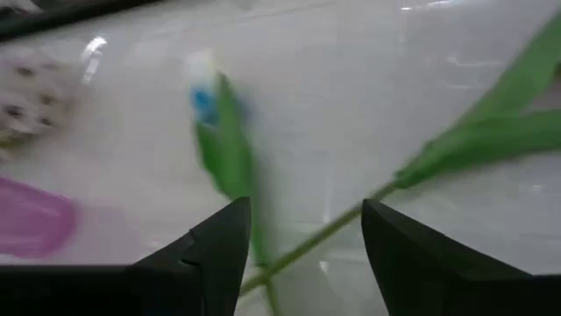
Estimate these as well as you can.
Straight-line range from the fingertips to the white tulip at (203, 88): 0.10 meters.
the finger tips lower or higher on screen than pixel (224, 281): Higher.
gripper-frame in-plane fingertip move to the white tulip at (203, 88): Left: 0.06 meters, up: 0.04 meters.
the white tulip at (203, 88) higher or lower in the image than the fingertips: Higher.
